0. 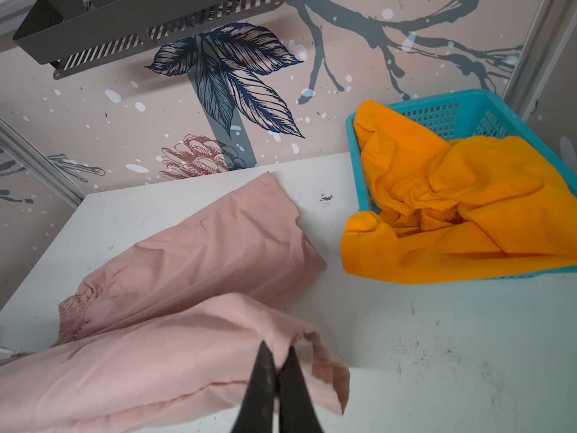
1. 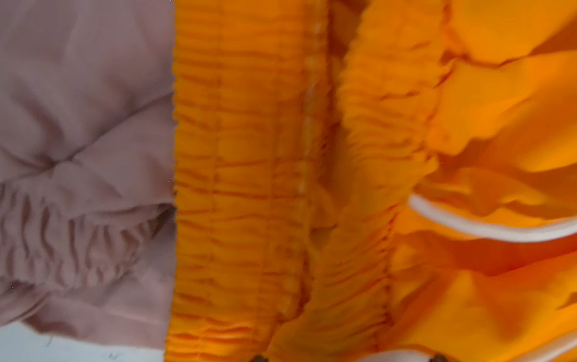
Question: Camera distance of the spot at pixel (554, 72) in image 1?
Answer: About 10.6cm

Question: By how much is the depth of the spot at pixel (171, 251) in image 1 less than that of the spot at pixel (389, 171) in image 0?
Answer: 34.6cm

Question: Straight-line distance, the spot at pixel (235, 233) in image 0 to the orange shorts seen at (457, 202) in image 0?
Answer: About 38.7cm

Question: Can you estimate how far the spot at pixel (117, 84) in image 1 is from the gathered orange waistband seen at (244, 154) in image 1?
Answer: About 4.7cm

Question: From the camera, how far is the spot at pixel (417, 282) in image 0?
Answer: About 27.1cm

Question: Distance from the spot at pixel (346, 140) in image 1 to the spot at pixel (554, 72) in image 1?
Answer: About 8.4cm

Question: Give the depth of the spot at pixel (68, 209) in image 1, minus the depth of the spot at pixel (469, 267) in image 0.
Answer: -15.6cm

